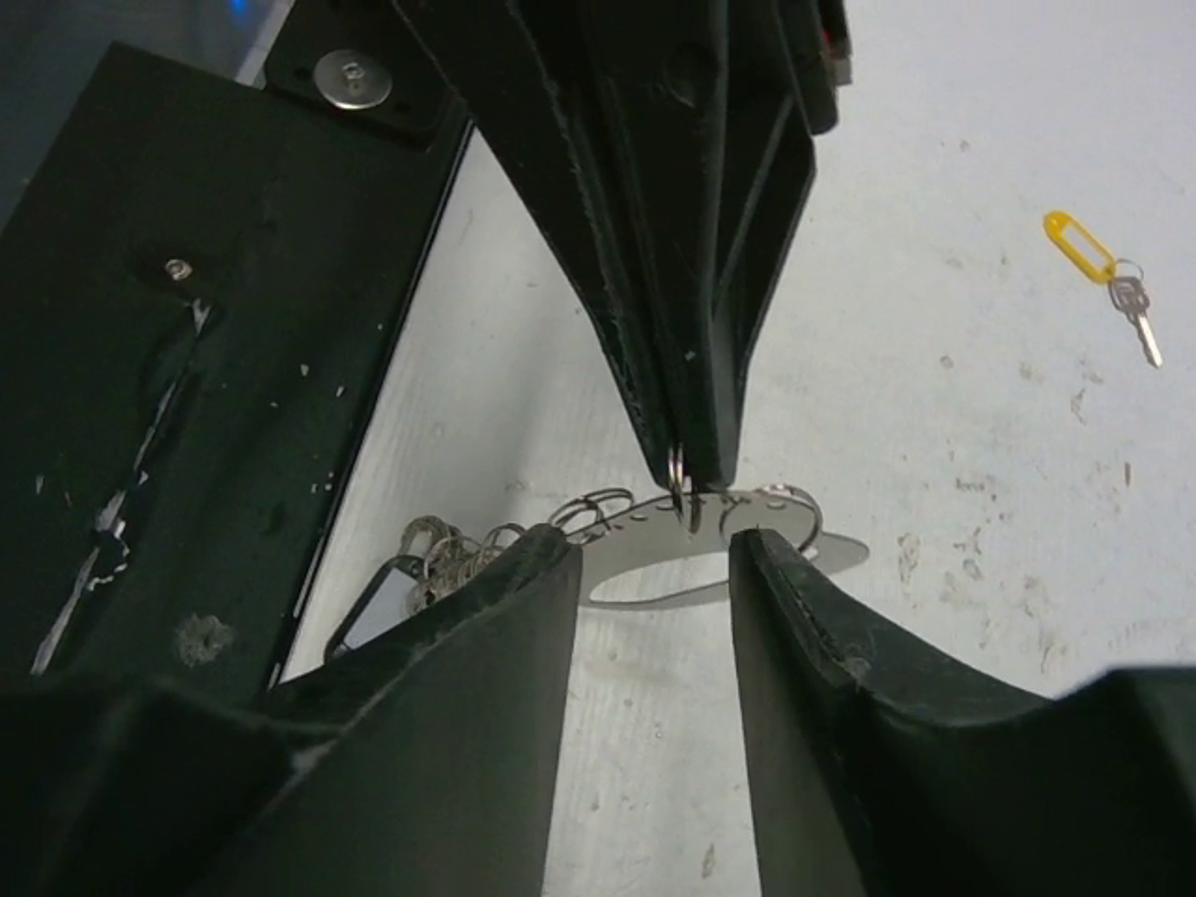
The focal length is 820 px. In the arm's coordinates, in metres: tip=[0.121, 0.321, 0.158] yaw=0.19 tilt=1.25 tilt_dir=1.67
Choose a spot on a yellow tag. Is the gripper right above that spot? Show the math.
Yellow tag: at (1071, 238)
Spot straight below the gripper: (530, 648)
Error right in the picture ~ 0.281 m
Error up in the picture ~ 0.229 m
Picture right, in the arm's axes = (cos(yaw), sin(yaw)) = (cos(0.19), sin(0.19)) = (0.982, 0.189)
Picture up, in the arm's axes = (-sin(yaw), cos(yaw)) = (-0.189, 0.982)
Move = error right * picture right + error up * picture up = 0.281 * (0.982, 0.189) + 0.229 * (-0.189, 0.982) = (0.233, 0.278) m
New position = tip + move = (0.121, 0.321) + (0.233, 0.278) = (0.354, 0.599) m
Length of the move = sqrt(0.233**2 + 0.278**2) = 0.363 m
Lined up (within 0.02 m)? 0.363 >= 0.02, so no
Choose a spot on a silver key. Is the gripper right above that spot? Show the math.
Silver key: at (1125, 290)
Spot straight below the gripper: (530, 648)
Error right in the picture ~ 0.313 m
Error up in the picture ~ 0.203 m
Picture right, in the arm's axes = (cos(yaw), sin(yaw)) = (cos(0.19), sin(0.19)) = (0.982, 0.189)
Picture up, in the arm's axes = (-sin(yaw), cos(yaw)) = (-0.189, 0.982)
Move = error right * picture right + error up * picture up = 0.313 * (0.982, 0.189) + 0.203 * (-0.189, 0.982) = (0.269, 0.259) m
New position = tip + move = (0.121, 0.321) + (0.269, 0.259) = (0.390, 0.580) m
Length of the move = sqrt(0.269**2 + 0.259**2) = 0.373 m
Lined up (within 0.02 m)? 0.373 >= 0.02, so no
